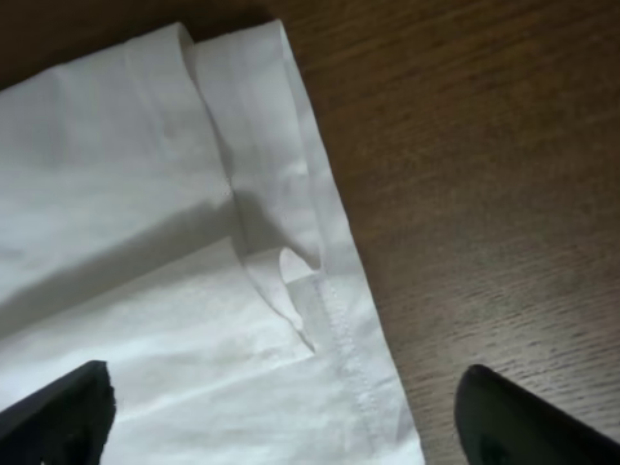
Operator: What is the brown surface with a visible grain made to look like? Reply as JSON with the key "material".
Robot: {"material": "wood"}
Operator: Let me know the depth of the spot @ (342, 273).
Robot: 0.167 m.
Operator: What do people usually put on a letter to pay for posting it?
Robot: A postage stamp
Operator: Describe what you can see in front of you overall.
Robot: A white cloth lies partly folded and creased on a dark brown wooden surface, filling much of the left side of the view. Two dark, blurry gripper fingertips poke in at the bottom left and bottom right. The right side of the surface is bare.
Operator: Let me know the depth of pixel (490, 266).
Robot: 0.169 m.
